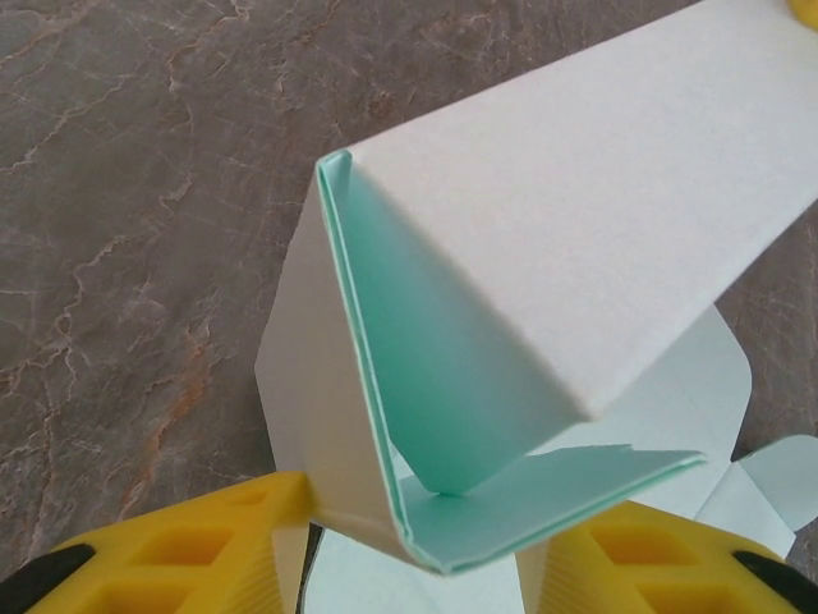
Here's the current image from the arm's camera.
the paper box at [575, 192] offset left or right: Right by 20 millimetres
